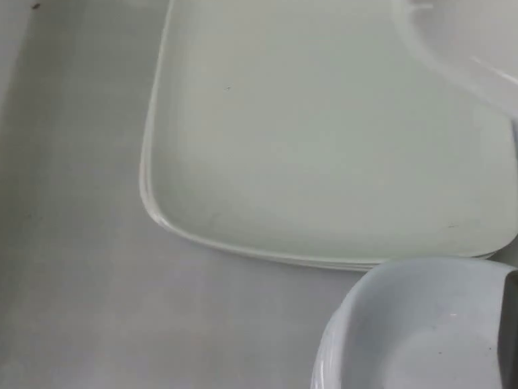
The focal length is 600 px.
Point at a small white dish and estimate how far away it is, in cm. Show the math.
Location: (327, 162)
Edge pixels: (153, 86), (512, 134)
Apparent span = √((512 - 153)² + (134 - 86)²) = 362 px
True span ≈ 24.1 cm
Distance = focal length · true span / apparent span = 600 · 24.1 / 362 = 39.9 cm
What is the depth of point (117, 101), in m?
0.415
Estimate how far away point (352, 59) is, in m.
0.434
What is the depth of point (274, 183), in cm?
37.7
